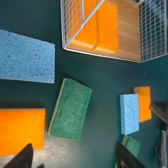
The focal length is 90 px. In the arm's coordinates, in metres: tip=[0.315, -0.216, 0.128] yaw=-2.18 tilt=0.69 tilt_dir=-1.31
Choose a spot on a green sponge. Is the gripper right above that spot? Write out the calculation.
Green sponge: at (70, 108)
Where the gripper would land: (48, 116)
Offset right in the image ≈ 0.042 m
Offset up in the image ≈ 0.015 m
Image right, in the arm's axes = (cos(yaw), sin(yaw)) = (cos(-2.18), sin(-2.18)) = (-0.572, -0.820)
Image up, in the arm's axes = (-sin(yaw), cos(yaw)) = (0.820, -0.572)
Move = offset right × image right + offset up × image up = 0.042 × (-0.572, -0.820) + 0.015 × (0.820, -0.572) = (-0.012, -0.043) m
Target = tip + move = (0.315, -0.216) + (-0.012, -0.043) = (0.303, -0.259) m
Length of the move = √((-0.012)² + (-0.043)²) = 0.045 m
Lined up (within 0.02 m)? 0.045 ≥ 0.02, so no
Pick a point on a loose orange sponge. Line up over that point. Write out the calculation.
Loose orange sponge: at (0, 132)
Where the gripper would land: (48, 116)
Offset right in the image ≈ -0.078 m
Offset up in the image ≈ -0.013 m
Image right, in the arm's axes = (cos(yaw), sin(yaw)) = (cos(-2.18), sin(-2.18)) = (-0.572, -0.820)
Image up, in the arm's axes = (-sin(yaw), cos(yaw)) = (0.820, -0.572)
Move = offset right × image right + offset up × image up = -0.078 × (-0.572, -0.820) + (-0.013) × (0.820, -0.572) = (0.034, 0.071) m
Target = tip + move = (0.315, -0.216) + (0.034, 0.071) = (0.349, -0.145) m
Length of the move = √(0.034² + 0.071²) = 0.079 m
Lined up already (within 0.02 m)? 0.079 ≥ 0.02, so no
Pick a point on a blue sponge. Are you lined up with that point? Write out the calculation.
Blue sponge: at (14, 59)
Where the gripper would land: (48, 116)
Offset right in the image ≈ -0.061 m
Offset up in the image ≈ 0.099 m
Image right, in the arm's axes = (cos(yaw), sin(yaw)) = (cos(-2.18), sin(-2.18)) = (-0.572, -0.820)
Image up, in the arm's axes = (-sin(yaw), cos(yaw)) = (0.820, -0.572)
Move = offset right × image right + offset up × image up = -0.061 × (-0.572, -0.820) + 0.099 × (0.820, -0.572) = (0.116, -0.007) m
Target = tip + move = (0.315, -0.216) + (0.116, -0.007) = (0.431, -0.223) m
Length of the move = √(0.116² + (-0.007)²) = 0.116 m
Lined up (within 0.02 m)? 0.116 ≥ 0.02, so no
